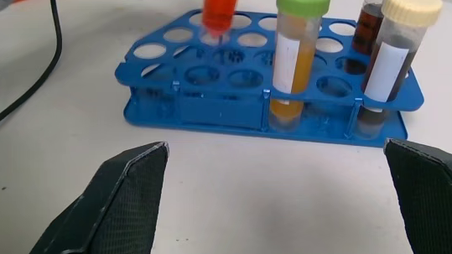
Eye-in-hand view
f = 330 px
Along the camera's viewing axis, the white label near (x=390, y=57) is 8.6 in out.
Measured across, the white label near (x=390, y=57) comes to 0.7 in.
